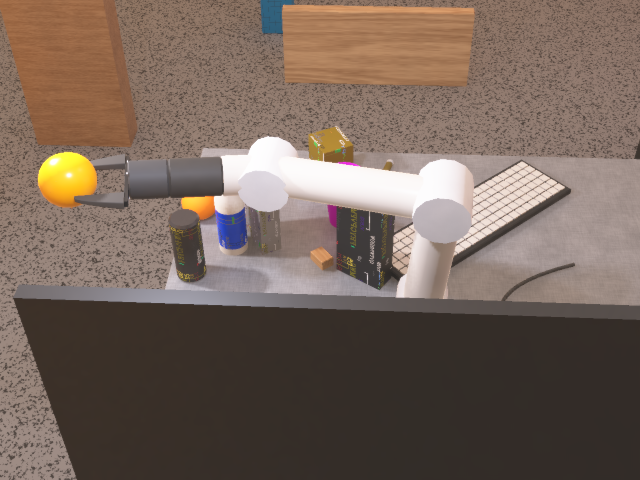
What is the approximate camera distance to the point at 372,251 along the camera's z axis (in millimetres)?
1495

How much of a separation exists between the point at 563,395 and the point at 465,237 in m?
0.684

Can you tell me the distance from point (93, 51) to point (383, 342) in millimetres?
2339

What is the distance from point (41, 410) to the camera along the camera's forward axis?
2340 mm

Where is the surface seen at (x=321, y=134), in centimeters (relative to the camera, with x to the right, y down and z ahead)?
(0.3, -21.2, 175.4)

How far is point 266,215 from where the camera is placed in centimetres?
155.9

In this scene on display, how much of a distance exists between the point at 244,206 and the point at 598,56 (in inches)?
102.09

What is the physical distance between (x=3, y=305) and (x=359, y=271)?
4.929 ft

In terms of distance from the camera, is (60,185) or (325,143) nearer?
(60,185)

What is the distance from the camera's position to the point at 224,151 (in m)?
1.861

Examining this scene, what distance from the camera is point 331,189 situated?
4.064 ft

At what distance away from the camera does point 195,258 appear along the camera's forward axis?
5.009ft

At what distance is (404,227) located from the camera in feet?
5.409

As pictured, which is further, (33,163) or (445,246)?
(33,163)

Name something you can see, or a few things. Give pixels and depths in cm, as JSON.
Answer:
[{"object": "box", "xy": [365, 245], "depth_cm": 149.7}, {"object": "block", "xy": [322, 258], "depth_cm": 157.7}]

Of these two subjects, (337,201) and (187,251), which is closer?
(337,201)

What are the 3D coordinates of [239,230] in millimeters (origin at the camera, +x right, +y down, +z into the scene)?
(-146, -17, 1582)

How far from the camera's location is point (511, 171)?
1.769 m
